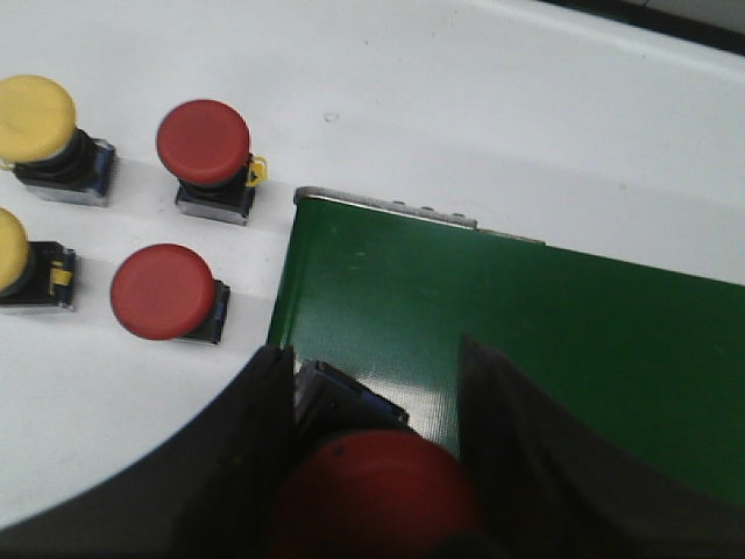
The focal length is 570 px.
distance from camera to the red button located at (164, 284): 22 centimeters
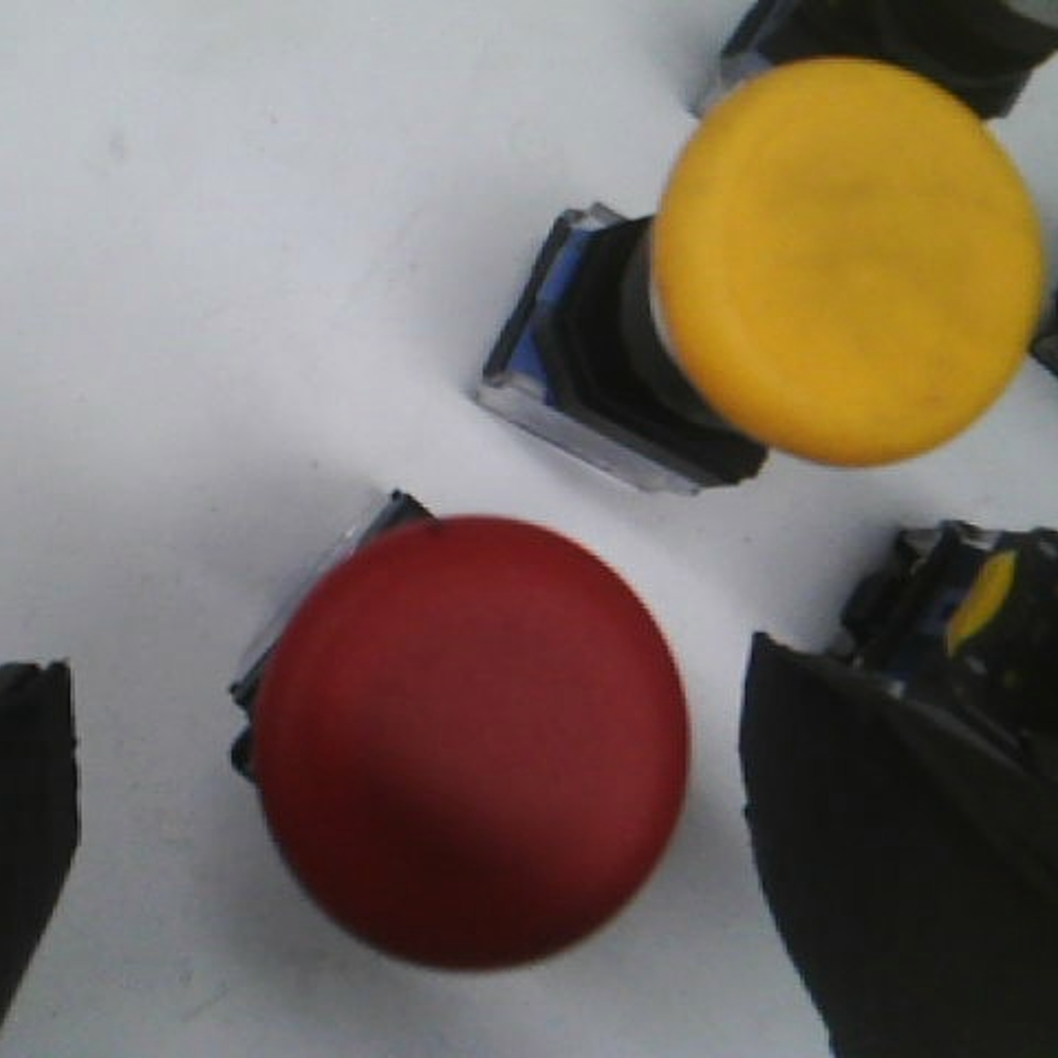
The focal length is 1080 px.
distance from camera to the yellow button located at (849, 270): 10 centimeters
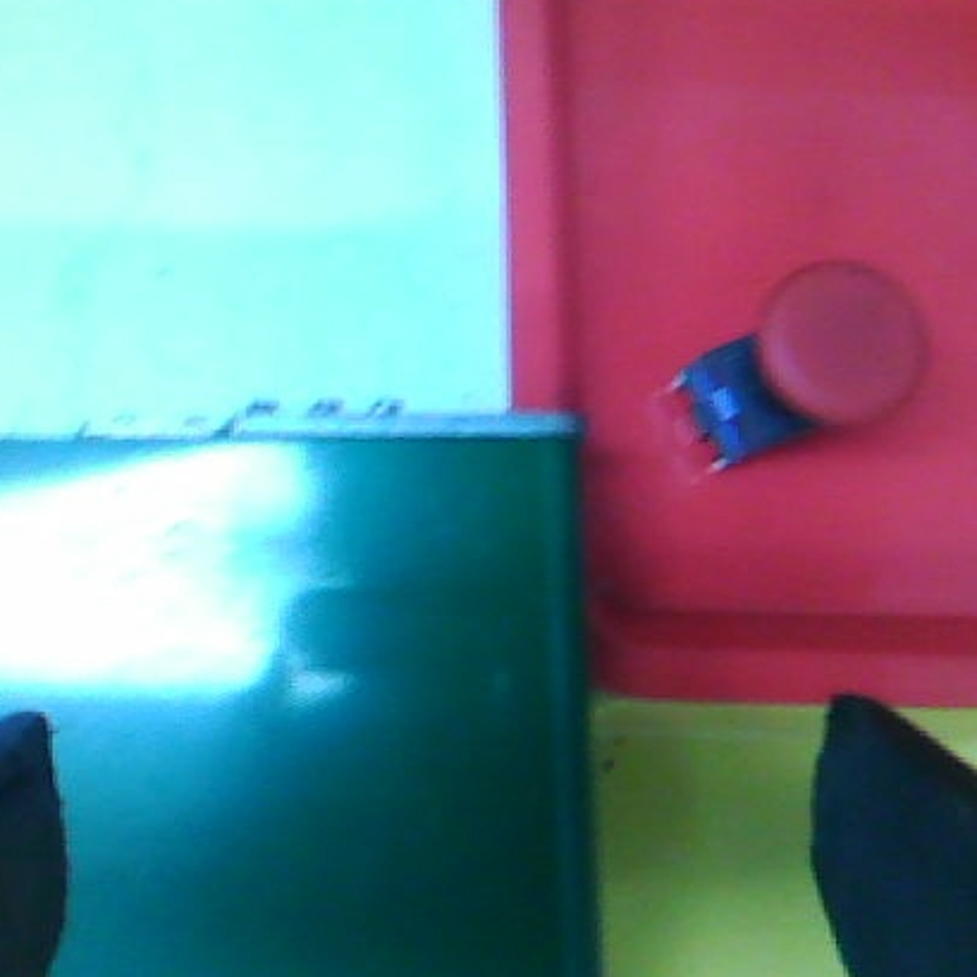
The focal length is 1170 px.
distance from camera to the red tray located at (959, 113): 35 centimeters
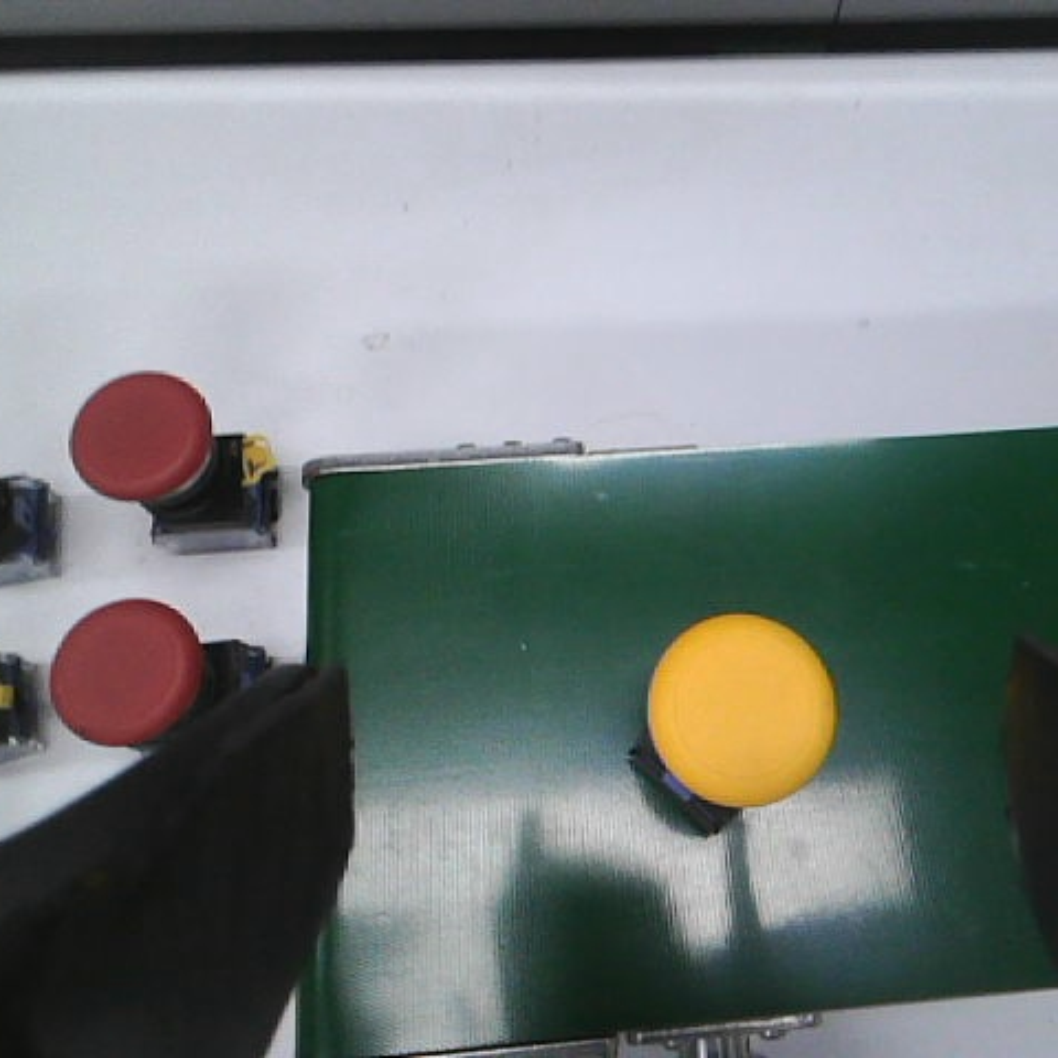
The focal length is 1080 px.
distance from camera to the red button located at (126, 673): 28 centimeters
